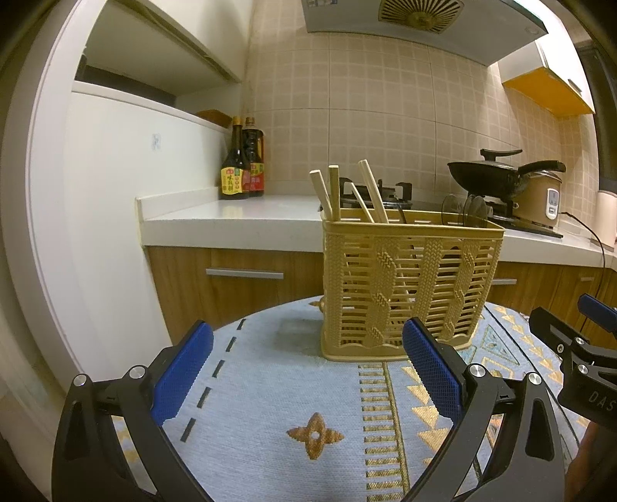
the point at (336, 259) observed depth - 197mm
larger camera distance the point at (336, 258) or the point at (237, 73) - the point at (237, 73)
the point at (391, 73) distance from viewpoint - 726mm
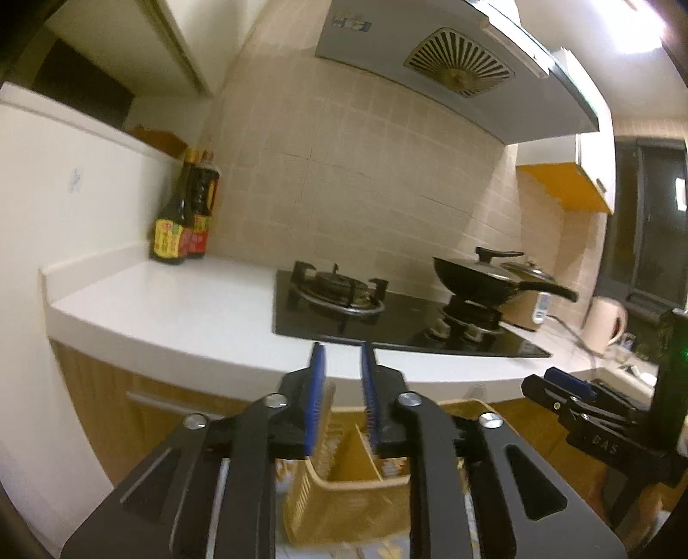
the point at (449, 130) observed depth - 844mm
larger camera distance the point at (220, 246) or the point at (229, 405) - the point at (220, 246)
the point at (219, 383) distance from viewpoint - 261mm
